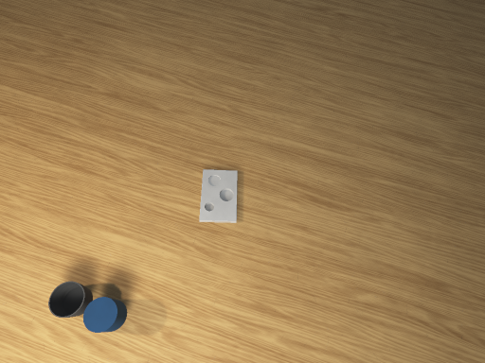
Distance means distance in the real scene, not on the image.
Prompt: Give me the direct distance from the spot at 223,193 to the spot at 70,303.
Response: 27.9 centimetres.

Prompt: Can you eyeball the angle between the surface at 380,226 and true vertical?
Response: 90 deg.

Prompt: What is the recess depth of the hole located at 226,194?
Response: 0.7 centimetres.

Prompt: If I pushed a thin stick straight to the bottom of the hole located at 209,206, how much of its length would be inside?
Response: 0.7 centimetres.

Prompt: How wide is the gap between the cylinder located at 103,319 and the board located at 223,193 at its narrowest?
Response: 16.3 centimetres.

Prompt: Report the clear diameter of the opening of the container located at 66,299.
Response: 4.3 centimetres.

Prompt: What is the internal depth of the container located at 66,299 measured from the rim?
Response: 3.3 centimetres.

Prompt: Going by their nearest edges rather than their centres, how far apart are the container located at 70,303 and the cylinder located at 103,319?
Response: 1.1 centimetres.

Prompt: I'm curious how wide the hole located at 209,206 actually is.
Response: 1.6 centimetres.

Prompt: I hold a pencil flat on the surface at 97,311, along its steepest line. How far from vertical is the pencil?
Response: 90 deg.

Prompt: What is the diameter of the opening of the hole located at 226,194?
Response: 2.5 centimetres.

